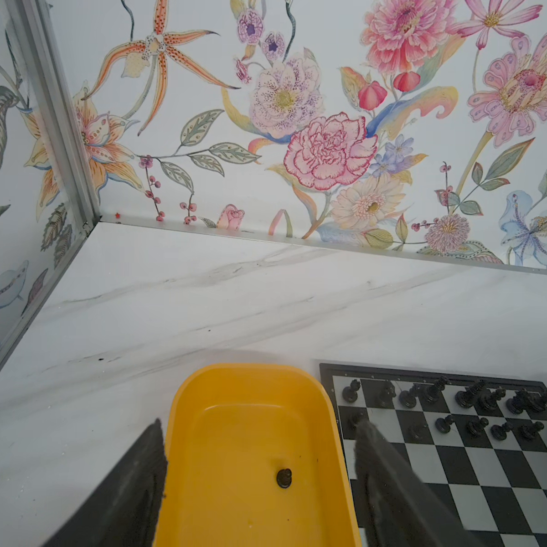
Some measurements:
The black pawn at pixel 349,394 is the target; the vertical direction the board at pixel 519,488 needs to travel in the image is up.
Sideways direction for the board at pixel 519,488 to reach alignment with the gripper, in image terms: left.
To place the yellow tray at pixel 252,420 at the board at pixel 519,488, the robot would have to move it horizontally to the right in the image.
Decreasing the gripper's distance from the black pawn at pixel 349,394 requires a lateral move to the right.
